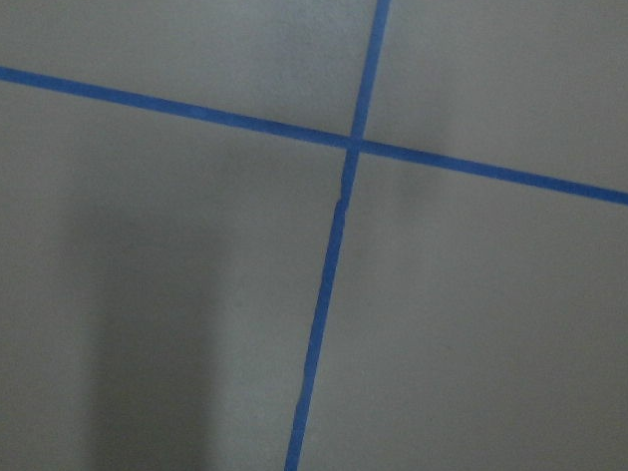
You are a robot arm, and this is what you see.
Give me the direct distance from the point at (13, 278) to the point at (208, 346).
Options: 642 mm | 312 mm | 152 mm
152 mm
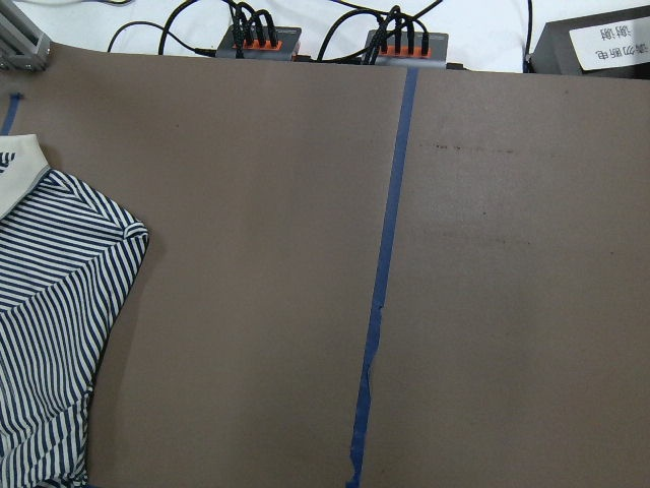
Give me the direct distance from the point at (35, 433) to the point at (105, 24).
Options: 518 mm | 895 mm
518 mm
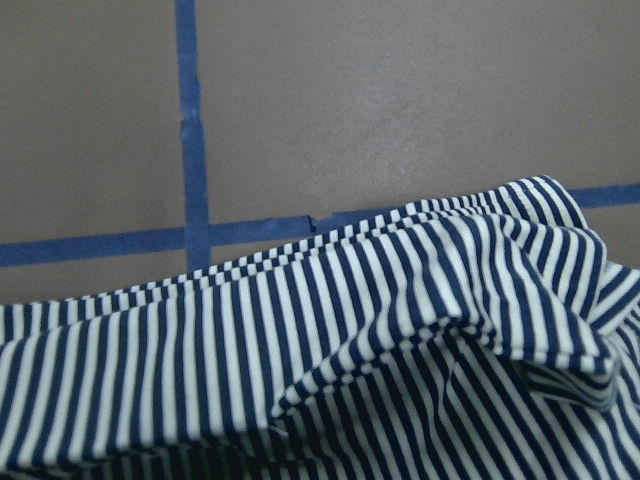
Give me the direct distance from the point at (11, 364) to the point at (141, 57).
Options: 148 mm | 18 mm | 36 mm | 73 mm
148 mm
